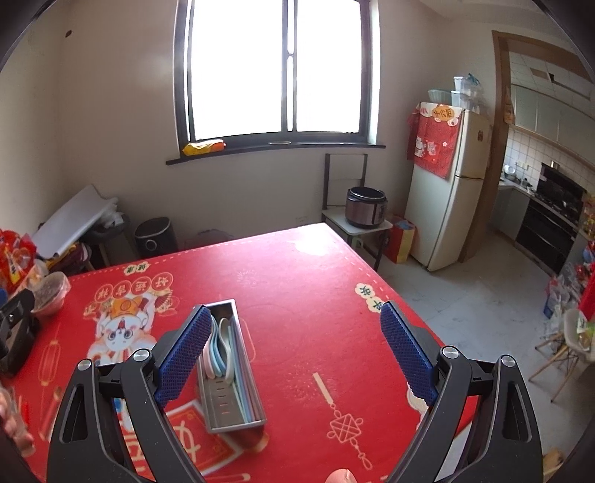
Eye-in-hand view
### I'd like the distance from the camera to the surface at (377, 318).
The depth is 48.9 centimeters.

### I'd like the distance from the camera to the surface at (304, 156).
The depth is 144.3 centimeters.

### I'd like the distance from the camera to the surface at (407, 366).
The depth is 8.0 centimeters.

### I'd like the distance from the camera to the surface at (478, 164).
The depth is 124.2 centimeters.

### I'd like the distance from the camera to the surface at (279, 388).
The depth is 35.7 centimeters.

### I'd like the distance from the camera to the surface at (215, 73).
The depth is 105.6 centimeters.

